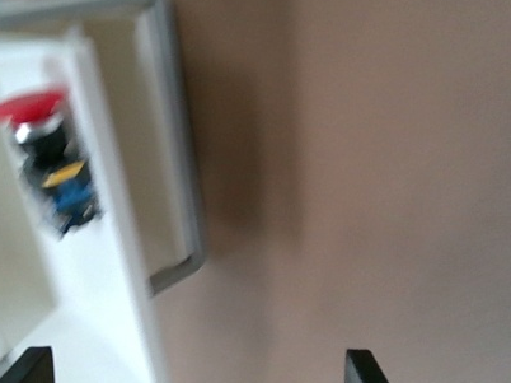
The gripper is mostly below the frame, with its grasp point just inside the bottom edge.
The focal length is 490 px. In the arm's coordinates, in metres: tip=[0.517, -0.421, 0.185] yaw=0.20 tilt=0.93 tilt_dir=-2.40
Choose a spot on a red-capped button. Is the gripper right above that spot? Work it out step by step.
Red-capped button: at (29, 107)
Where the gripper would land: (465, 187)
Error right in the picture: about -0.170 m
Error up in the picture: about 0.045 m
Picture right, in the arm's axes = (cos(yaw), sin(yaw)) = (cos(0.20), sin(0.20)) = (0.980, 0.199)
Picture up, in the arm's axes = (-sin(yaw), cos(yaw)) = (-0.199, 0.980)
Move = error right * picture right + error up * picture up = -0.170 * (0.980, 0.199) + 0.045 * (-0.199, 0.980) = (-0.176, 0.010) m
New position = tip + move = (0.517, -0.421) + (-0.176, 0.010) = (0.341, -0.411) m
Distance to move = sqrt((-0.176)^2 + 0.010^2) = 0.176 m
Lined up (within 0.02 m)? 0.176 >= 0.02, so no
